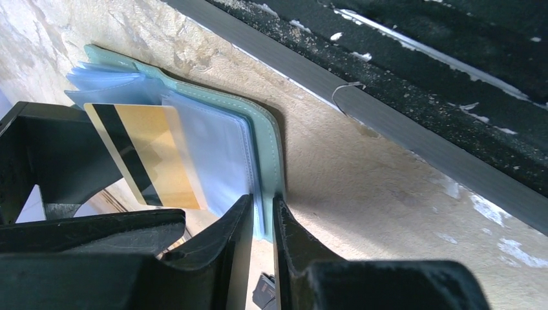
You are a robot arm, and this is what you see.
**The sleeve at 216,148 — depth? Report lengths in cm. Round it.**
Maybe 14 centimetres.

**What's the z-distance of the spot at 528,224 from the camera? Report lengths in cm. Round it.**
Somewhere near 8 centimetres.

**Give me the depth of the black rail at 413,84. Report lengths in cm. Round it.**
I'd say 7 centimetres.

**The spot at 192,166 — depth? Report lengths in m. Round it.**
The spot at 192,166 sits about 0.17 metres away.

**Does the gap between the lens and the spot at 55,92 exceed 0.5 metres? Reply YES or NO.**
NO

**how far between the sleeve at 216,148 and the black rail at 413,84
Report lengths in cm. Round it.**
Roughly 10 centimetres in a straight line.

